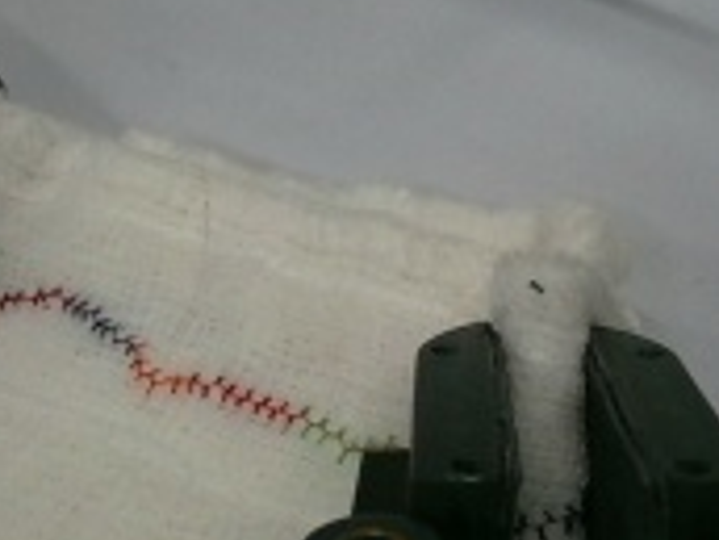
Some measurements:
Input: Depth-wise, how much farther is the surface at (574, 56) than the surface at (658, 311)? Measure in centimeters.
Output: Approximately 2.9 cm.
